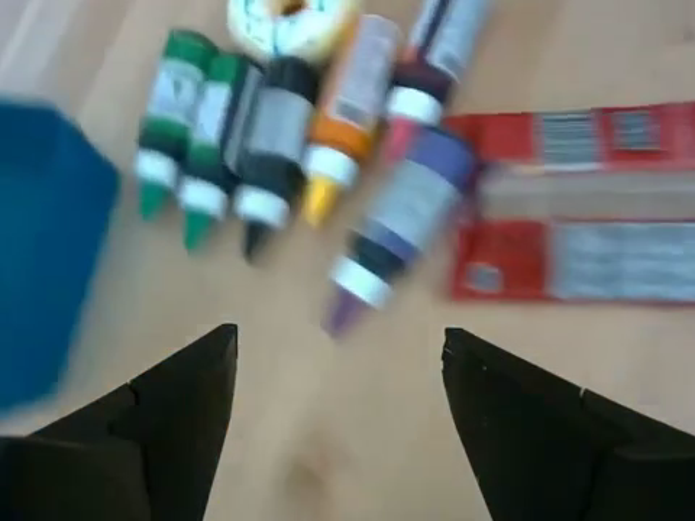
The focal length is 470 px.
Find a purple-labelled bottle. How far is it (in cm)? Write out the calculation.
Location: (420, 197)
Endpoints: (332, 335), (459, 137)
Size in the image = √((459 − 332)² + (335 − 137)²) = 235 px
True size ≈ 12.2 cm
Distance = focal length × true size / size in the image = 470 × 12.2 / 235 = 24.4 cm
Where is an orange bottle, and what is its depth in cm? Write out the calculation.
Location: (349, 115)
Endpoints: (318, 111), (375, 129)
Size in the image = √((375 − 318)² + (129 − 111)²) = 60 px
True size ≈ 3.3 cm
Distance = focal length × true size / size in the image = 470 × 3.3 / 60 = 25.9 cm
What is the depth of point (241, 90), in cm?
27.6
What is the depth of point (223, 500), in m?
0.269
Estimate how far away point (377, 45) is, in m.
0.256
